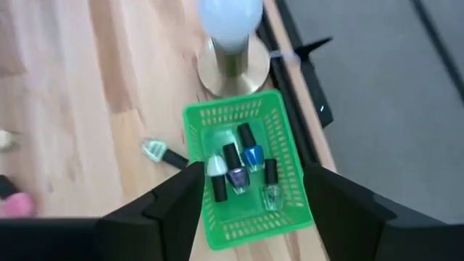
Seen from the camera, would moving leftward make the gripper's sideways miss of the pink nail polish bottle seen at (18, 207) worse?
no
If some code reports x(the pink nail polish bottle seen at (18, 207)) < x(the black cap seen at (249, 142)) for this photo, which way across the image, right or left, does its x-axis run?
right
